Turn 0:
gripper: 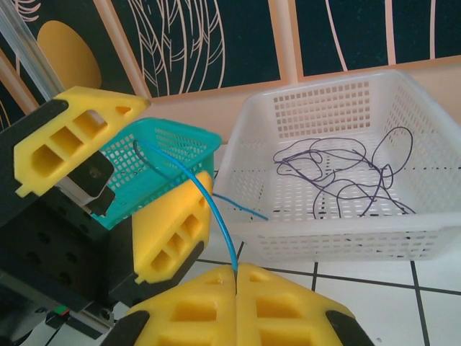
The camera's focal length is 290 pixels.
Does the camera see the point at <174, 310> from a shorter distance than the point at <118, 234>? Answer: Yes
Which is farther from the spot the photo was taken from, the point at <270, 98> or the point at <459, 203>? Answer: The point at <270, 98>
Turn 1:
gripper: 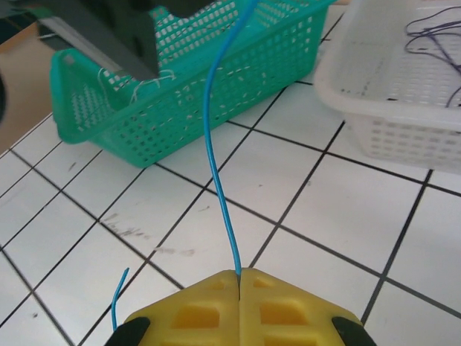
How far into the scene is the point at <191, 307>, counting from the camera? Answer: Approx. 70 mm
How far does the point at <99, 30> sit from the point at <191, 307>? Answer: Approx. 75 mm
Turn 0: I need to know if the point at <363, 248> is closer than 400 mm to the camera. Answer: Yes
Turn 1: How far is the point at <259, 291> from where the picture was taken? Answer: Approx. 75 mm
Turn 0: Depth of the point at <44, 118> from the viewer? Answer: Approx. 106 mm
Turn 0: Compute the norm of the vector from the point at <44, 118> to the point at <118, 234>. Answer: Approx. 88 mm
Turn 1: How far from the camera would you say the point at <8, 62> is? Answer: Approx. 553 mm
